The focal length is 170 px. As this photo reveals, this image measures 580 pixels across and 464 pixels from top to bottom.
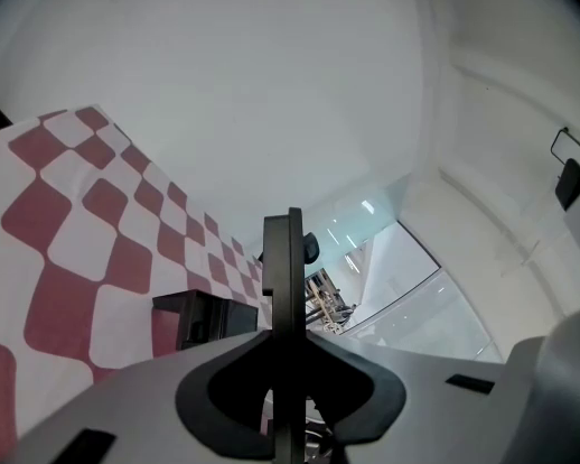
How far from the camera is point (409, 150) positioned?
1390mm

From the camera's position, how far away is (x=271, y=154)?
3.351 ft

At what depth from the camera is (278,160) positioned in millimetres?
1070

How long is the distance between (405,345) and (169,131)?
2735mm

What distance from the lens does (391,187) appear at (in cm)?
165.1

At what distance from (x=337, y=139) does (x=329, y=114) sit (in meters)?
0.187

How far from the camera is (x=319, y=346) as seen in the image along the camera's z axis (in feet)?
0.260

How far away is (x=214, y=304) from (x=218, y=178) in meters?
0.986

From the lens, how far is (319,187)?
1347 mm

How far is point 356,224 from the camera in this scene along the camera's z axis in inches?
73.98

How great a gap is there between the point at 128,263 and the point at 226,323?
16.0 cm

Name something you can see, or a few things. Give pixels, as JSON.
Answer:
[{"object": "handset", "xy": [282, 297]}]

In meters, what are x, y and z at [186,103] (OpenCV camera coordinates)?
(-0.495, -0.640, 0.648)

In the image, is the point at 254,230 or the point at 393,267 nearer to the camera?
the point at 254,230

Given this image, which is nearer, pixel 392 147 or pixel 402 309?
pixel 392 147

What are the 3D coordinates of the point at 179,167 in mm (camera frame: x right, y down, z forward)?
(-625, -381, 843)

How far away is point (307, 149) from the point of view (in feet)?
3.571

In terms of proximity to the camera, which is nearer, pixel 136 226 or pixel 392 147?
pixel 136 226
